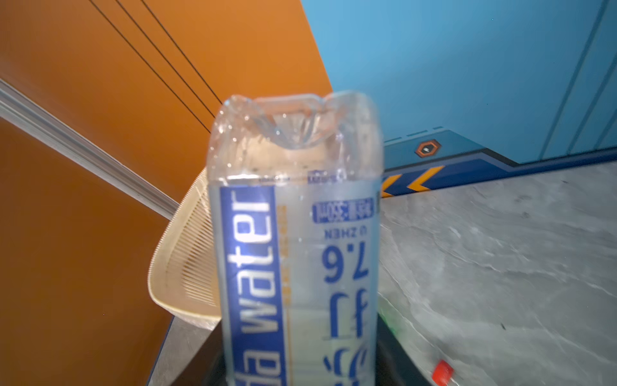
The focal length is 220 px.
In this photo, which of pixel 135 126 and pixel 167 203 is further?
pixel 167 203

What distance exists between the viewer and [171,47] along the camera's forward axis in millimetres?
345

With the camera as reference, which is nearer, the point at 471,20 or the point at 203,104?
the point at 471,20

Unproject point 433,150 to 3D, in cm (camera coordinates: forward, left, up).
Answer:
(43.4, -26.4, 6.8)

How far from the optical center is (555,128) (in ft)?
1.206

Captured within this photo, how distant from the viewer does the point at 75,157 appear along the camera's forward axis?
53.3 cm

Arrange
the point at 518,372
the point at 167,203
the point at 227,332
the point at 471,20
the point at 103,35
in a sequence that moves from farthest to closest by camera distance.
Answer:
the point at 167,203, the point at 103,35, the point at 518,372, the point at 471,20, the point at 227,332

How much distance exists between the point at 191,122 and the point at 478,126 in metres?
0.549

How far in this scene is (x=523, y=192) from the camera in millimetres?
411

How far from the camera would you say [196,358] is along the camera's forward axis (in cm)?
6.4

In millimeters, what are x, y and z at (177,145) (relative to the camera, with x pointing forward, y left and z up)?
(515, 293, 92)

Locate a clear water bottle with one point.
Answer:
(293,254)

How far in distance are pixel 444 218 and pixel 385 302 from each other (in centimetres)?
20.2

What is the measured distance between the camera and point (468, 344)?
33.1 centimetres

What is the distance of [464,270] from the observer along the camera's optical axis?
384mm

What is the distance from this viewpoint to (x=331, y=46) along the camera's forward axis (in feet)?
1.038

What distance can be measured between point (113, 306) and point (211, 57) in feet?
2.039

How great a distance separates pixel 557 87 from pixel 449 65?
0.166 m
